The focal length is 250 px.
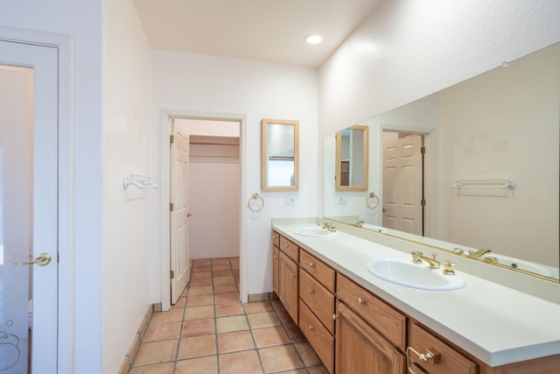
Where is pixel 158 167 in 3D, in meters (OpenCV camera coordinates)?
(-1.20, -0.19, 2.52)

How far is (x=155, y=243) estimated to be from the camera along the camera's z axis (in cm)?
252

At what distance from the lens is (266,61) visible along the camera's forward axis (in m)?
2.75

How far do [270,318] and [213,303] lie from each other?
0.68 meters

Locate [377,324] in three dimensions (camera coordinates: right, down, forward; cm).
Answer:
(41, 58, 107)

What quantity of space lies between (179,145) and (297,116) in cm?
135

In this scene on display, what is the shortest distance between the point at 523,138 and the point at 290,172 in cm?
198

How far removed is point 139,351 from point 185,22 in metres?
2.61

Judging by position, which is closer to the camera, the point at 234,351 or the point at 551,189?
the point at 551,189

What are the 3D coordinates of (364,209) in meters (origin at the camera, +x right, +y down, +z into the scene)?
(0.69, 0.19, 2.09)

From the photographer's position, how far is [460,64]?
50.9 inches

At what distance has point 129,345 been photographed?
1.79 meters

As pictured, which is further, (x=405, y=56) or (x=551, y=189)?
(x=405, y=56)

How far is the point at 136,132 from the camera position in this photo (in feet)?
6.69

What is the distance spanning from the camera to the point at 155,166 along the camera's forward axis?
2504 mm

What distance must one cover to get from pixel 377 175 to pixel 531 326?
51.5 inches

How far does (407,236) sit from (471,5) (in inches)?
49.8

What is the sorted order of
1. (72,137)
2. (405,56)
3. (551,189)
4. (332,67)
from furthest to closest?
(332,67) → (405,56) → (72,137) → (551,189)

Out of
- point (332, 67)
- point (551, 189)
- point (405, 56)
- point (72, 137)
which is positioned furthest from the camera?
point (332, 67)

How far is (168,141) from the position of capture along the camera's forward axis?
2.54 metres

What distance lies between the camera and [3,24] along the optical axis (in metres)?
1.24

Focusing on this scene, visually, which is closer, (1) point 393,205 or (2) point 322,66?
(1) point 393,205

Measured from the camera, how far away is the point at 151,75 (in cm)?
249
